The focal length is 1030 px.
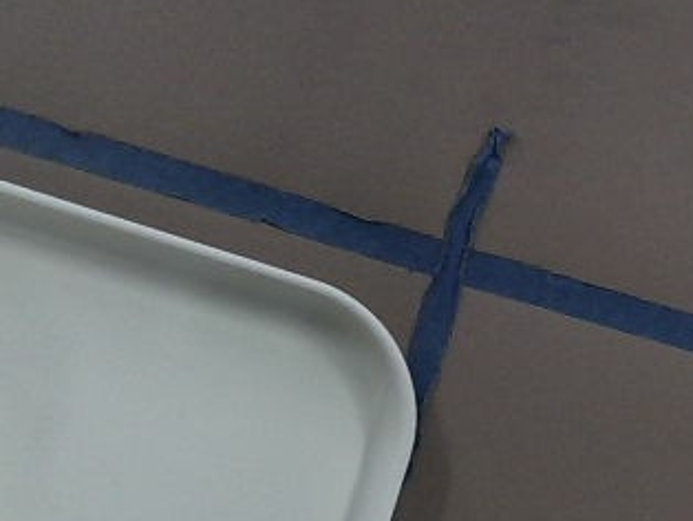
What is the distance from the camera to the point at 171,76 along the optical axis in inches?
10.80

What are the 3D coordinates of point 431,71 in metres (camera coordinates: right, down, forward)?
(0.023, -0.049, 0.274)

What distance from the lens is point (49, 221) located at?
0.861 feet

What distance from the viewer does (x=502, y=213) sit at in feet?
0.878

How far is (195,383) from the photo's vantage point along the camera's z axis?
10.19 inches

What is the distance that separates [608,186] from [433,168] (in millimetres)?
46

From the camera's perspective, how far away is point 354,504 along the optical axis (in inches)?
9.91

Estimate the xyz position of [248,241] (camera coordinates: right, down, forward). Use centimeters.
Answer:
(-2.4, -0.4, 26.7)

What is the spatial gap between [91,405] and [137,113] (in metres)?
0.074

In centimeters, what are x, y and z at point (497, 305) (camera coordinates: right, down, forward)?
(3.9, 1.2, 26.4)

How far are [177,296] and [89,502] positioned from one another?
0.054m

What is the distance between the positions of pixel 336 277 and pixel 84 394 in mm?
68

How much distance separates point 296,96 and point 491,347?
0.269ft

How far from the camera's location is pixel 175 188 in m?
0.270

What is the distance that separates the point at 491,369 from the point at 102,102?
0.119 meters

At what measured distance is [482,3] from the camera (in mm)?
277

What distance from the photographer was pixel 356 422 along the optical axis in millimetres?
256

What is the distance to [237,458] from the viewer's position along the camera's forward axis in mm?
256
